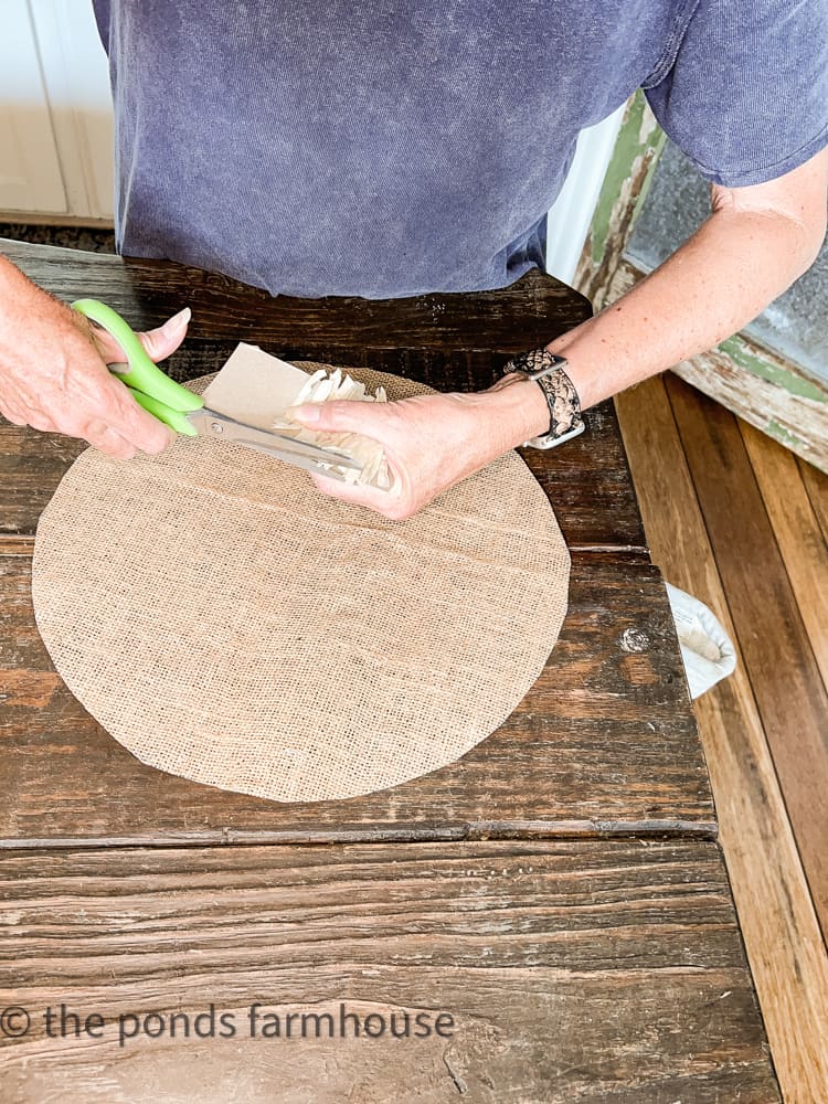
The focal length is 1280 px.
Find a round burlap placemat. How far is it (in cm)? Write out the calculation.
Location: (293, 613)
Opposite edges: (36, 600), (558, 630)
Apparent size = √((558 - 36)² + (630 - 600)²) = 523 px
Actual size ≈ 33.0 cm
Distance = focal length · actual size / apparent size = 1280 · 33.0 / 523 = 80.8 cm
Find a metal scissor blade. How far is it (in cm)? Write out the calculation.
Location: (273, 444)
Opposite edges: (187, 415), (359, 470)
Apparent size = √((359 - 187)² + (470 - 415)²) = 181 px
Actual size ≈ 11.8 cm
Distance = focal length · actual size / apparent size = 1280 · 11.8 / 181 = 83.4 cm
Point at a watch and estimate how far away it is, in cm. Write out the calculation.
Location: (553, 395)
Opposite edges: (534, 349), (568, 439)
Apparent size = √((568 - 534)² + (439 - 349)²) = 96 px
Actual size ≈ 6.6 cm
Distance = focal length · actual size / apparent size = 1280 · 6.6 / 96 = 88.0 cm
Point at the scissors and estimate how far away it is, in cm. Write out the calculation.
Location: (193, 405)
Opposite edges: (72, 306), (343, 478)
Apparent size = √((343 - 72)² + (478 - 306)²) = 321 px
Actual size ≈ 20.8 cm
Distance = focal length · actual size / apparent size = 1280 · 20.8 / 321 = 82.9 cm
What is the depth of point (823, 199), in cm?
86.9
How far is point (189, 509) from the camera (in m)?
0.848
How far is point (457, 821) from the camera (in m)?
0.745
